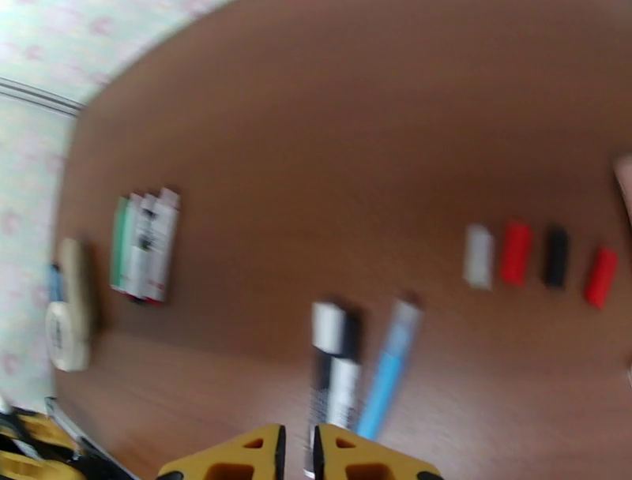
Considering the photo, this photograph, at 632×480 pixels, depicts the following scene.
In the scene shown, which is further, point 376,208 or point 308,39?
point 308,39

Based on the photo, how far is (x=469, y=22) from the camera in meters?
0.203

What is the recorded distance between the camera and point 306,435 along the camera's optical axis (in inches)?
9.88

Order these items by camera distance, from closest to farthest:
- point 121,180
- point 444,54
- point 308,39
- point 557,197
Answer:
point 557,197
point 444,54
point 308,39
point 121,180

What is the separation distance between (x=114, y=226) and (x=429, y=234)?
0.396 meters

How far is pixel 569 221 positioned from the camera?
17.2cm

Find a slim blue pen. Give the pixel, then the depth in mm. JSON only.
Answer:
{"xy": [387, 368], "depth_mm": 216}

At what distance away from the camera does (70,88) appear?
534 mm

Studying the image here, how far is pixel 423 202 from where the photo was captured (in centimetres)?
22.3

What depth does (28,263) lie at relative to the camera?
0.545m

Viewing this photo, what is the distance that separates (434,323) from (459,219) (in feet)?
0.242

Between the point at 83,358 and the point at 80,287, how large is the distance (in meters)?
0.125

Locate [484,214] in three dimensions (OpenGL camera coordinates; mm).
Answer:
(121, 35, -202)

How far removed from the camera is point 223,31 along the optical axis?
338mm

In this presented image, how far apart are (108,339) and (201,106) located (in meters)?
0.332

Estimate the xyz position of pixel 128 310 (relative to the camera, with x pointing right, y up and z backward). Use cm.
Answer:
(-22.5, -5.7, -37.2)

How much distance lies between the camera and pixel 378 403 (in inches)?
8.50

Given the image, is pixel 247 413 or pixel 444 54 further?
pixel 247 413
